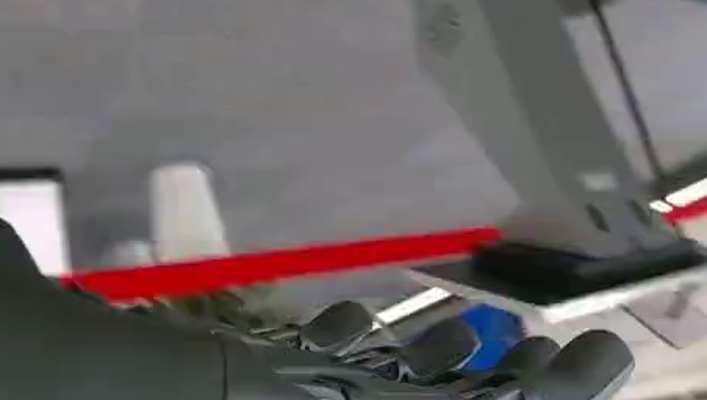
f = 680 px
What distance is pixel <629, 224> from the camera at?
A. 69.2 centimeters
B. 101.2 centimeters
B
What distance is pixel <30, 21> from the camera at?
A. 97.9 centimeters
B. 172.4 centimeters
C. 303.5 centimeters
B
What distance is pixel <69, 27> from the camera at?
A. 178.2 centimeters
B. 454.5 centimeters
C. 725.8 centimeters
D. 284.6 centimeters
A
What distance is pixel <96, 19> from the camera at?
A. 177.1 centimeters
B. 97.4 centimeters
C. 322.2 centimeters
A
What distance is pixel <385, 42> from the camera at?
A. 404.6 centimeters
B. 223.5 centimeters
B
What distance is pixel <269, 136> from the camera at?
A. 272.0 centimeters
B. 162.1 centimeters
A
